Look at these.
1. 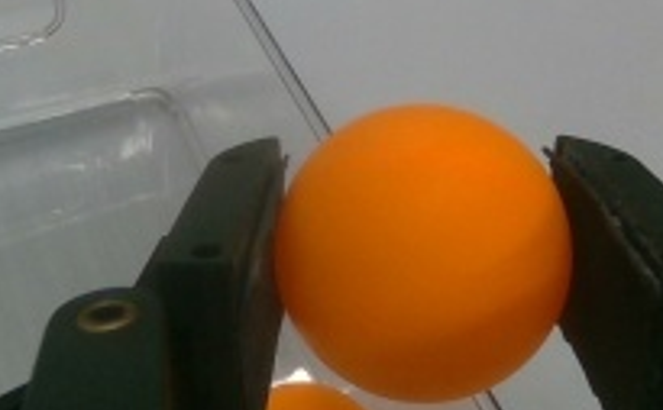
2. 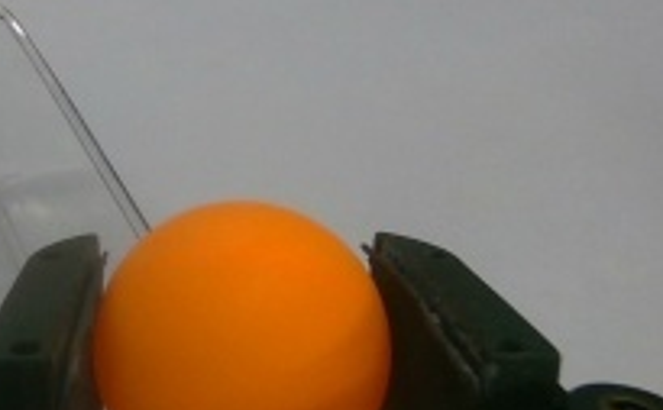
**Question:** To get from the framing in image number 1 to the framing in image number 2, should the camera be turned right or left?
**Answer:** right

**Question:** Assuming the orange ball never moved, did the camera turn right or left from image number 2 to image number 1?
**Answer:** left

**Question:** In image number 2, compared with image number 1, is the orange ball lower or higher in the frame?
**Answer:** lower

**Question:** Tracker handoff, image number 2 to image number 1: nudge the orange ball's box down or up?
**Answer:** up

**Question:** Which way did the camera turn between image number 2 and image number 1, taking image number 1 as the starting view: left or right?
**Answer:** right

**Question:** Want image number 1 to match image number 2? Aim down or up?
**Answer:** up

